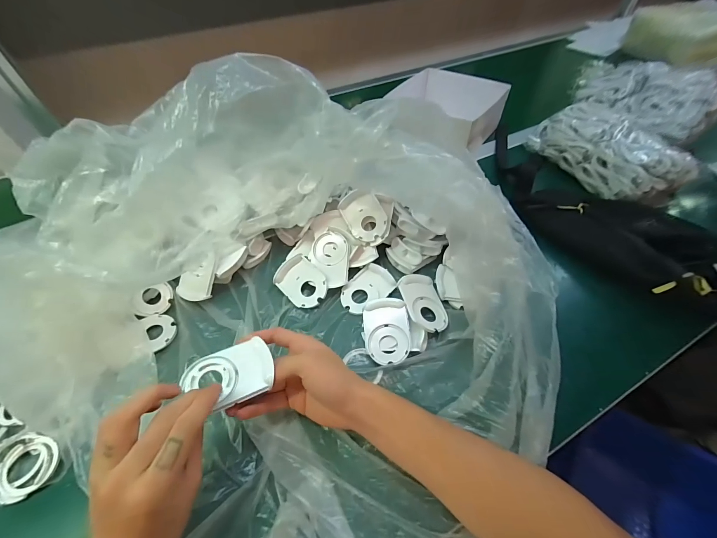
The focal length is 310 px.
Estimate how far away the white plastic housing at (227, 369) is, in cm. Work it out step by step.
Edges: (181, 390), (272, 355)
Physical size ≈ 9.4 cm
Apparent size = √((272 − 181)² + (390 − 355)²) = 97 px
Depth = focal length × physical size / apparent size = 310 × 9.4 / 97 = 30.0 cm
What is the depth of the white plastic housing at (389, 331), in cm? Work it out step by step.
Edges: (386, 297), (386, 365)
Physical size ≈ 8.6 cm
Apparent size = 365 − 297 = 68 px
Depth = focal length × physical size / apparent size = 310 × 8.6 / 68 = 39.2 cm
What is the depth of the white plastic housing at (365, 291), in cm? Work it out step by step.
Edges: (345, 308), (387, 270)
Physical size ≈ 8.1 cm
Apparent size = √((387 − 345)² + (308 − 270)²) = 57 px
Depth = focal length × physical size / apparent size = 310 × 8.1 / 57 = 44.1 cm
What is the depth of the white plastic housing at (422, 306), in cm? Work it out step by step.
Edges: (410, 274), (436, 332)
Physical size ≈ 8.5 cm
Apparent size = √((436 − 410)² + (332 − 274)²) = 64 px
Depth = focal length × physical size / apparent size = 310 × 8.5 / 64 = 41.2 cm
